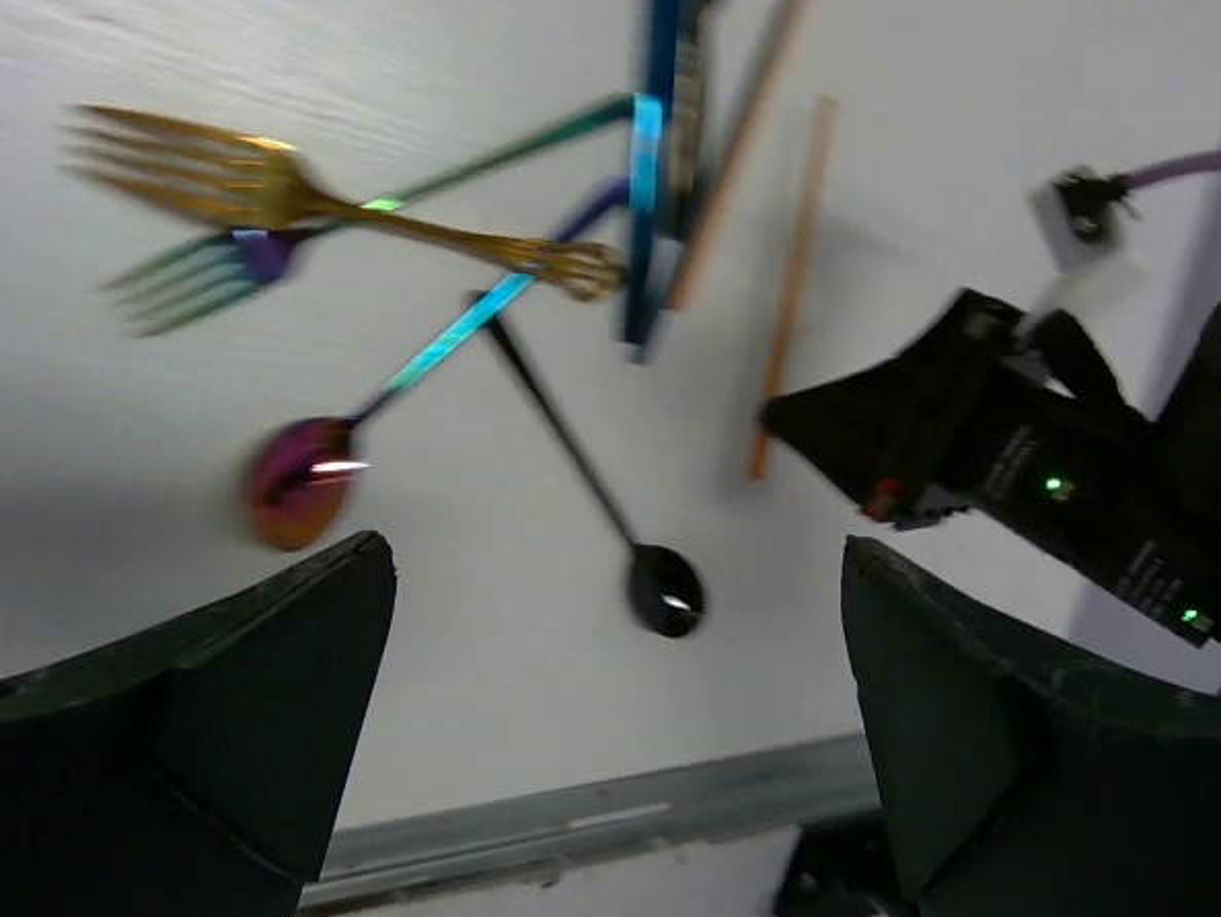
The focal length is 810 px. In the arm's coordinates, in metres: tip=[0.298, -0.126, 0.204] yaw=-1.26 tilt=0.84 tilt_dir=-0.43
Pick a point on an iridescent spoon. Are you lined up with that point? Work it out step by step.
Iridescent spoon: pixel (309, 475)
Going straight down, the gripper lands at: (313, 382)
Gap right in the picture ≈ -0.009 m
Gap up in the picture ≈ -0.030 m
Picture right, in the arm's axes = (cos(yaw), sin(yaw)) = (cos(-1.26), sin(-1.26)) = (0.306, -0.952)
Picture up, in the arm's axes = (-sin(yaw), cos(yaw)) = (0.952, 0.306)
Move = gap right × picture right + gap up × picture up = -0.009 × (0.306, -0.952) + (-0.030) × (0.952, 0.306) = (-0.031, -0.001) m
Target = tip + move = (0.298, -0.126) + (-0.031, -0.001) = (0.267, -0.127) m
Distance to move = √((-0.031)² + (-0.001)²) = 0.031 m
Lined up (within 0.02 m)? 0.031 ≥ 0.02, so no
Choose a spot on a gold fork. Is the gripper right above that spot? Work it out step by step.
Gold fork: pixel (309, 192)
Going straight down, the gripper lands at: (313, 382)
Gap right in the picture ≈ 0.005 m
Gap up in the picture ≈ 0.067 m
Picture right, in the arm's axes = (cos(yaw), sin(yaw)) = (cos(-1.26), sin(-1.26)) = (0.306, -0.952)
Picture up, in the arm's axes = (-sin(yaw), cos(yaw)) = (0.952, 0.306)
Move = gap right × picture right + gap up × picture up = 0.005 × (0.306, -0.952) + 0.067 × (0.952, 0.306) = (0.065, 0.016) m
Target = tip + move = (0.298, -0.126) + (0.065, 0.016) = (0.363, -0.110) m
Distance to move = √(0.065² + 0.016²) = 0.067 m
Lined up (within 0.02 m)? 0.067 ≥ 0.02, so no
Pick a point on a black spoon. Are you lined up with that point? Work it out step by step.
Black spoon: pixel (664, 584)
Going straight down, the gripper lands at: (313, 382)
Gap right in the picture ≈ 0.155 m
Gap up in the picture ≈ -0.121 m
Picture right, in the arm's axes = (cos(yaw), sin(yaw)) = (cos(-1.26), sin(-1.26)) = (0.306, -0.952)
Picture up, in the arm's axes = (-sin(yaw), cos(yaw)) = (0.952, 0.306)
Move = gap right × picture right + gap up × picture up = 0.155 × (0.306, -0.952) + (-0.121) × (0.952, 0.306) = (-0.068, -0.185) m
Target = tip + move = (0.298, -0.126) + (-0.068, -0.185) = (0.230, -0.311) m
Distance to move = √((-0.068)² + (-0.185)²) = 0.197 m
Lined up (within 0.02 m)? 0.197 ≥ 0.02, so no
